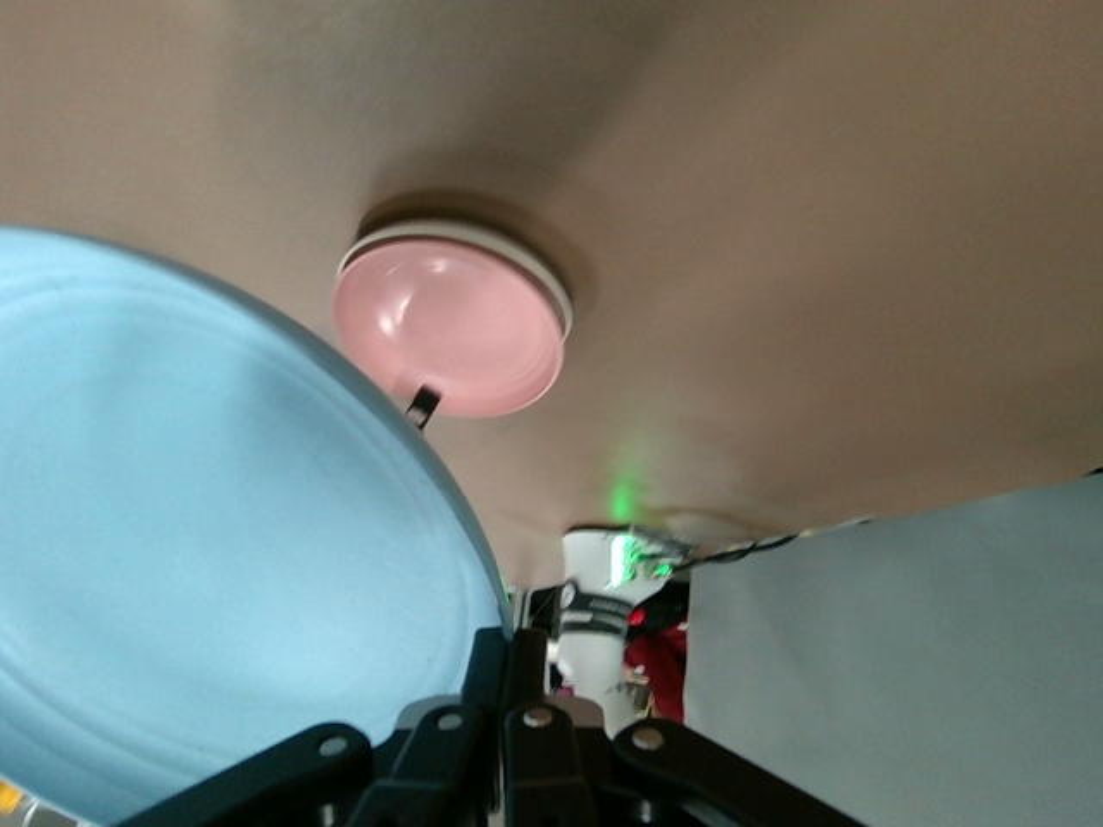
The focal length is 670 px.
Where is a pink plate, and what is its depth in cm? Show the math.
Pixel: (442, 314)
Edge pixels: (338, 285), (561, 367)
Size in the image = sqrt((561 - 338)^2 + (367 - 285)^2) = 238 px
True size ≈ 19.1 cm
Distance = focal length * true size / size in the image = 670 * 19.1 / 238 = 53.8 cm
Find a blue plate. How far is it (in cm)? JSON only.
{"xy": [247, 560], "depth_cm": 17.9}
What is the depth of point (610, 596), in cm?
100.3
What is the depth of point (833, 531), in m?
0.91
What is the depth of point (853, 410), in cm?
67.5
